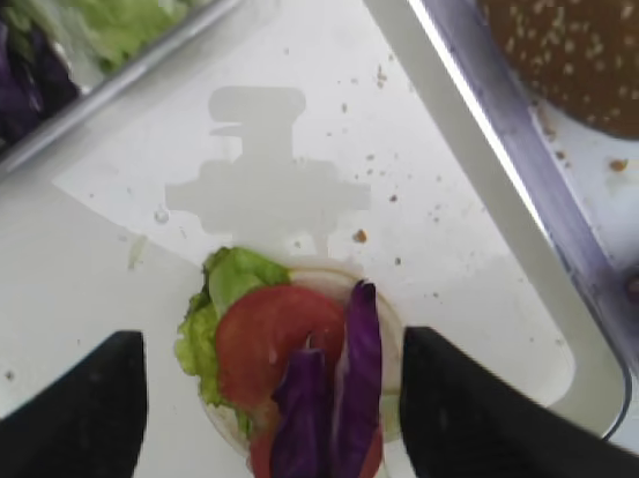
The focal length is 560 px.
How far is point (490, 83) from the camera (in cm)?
22.4
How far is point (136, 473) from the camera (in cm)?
27.0
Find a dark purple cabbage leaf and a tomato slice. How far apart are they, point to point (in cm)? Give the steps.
Dark purple cabbage leaf: pixel (304, 395), depth ≈ 21.1 cm
Tomato slice: pixel (270, 323), depth ≈ 21.7 cm
Offset across the image ≈ 2.8 cm
Depth offset = 21.7 - 21.1 = 0.6 cm
Total distance = √(offset across the image² + depth offset²) = √(2.8² + 0.6²) = 2.9 cm
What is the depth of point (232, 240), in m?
0.24
